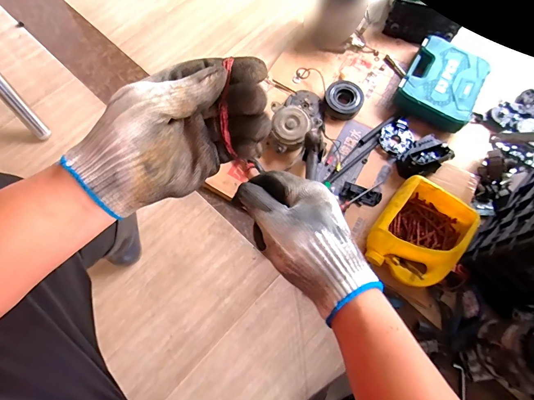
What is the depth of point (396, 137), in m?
0.839
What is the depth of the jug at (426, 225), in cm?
72.6
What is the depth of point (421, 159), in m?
0.769
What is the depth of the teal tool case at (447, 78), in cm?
87.9
